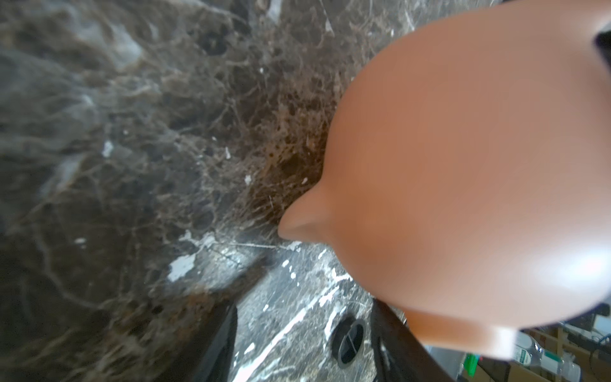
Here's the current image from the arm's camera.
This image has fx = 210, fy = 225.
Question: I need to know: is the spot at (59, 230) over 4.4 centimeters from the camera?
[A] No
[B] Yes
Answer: B

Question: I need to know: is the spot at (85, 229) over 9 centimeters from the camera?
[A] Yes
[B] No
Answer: B

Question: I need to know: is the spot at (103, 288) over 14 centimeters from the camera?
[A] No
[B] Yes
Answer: A

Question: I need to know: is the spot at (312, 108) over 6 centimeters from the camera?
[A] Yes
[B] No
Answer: A

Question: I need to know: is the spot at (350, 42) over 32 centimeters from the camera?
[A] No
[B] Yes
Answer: A

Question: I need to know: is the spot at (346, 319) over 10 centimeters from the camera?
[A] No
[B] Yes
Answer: B

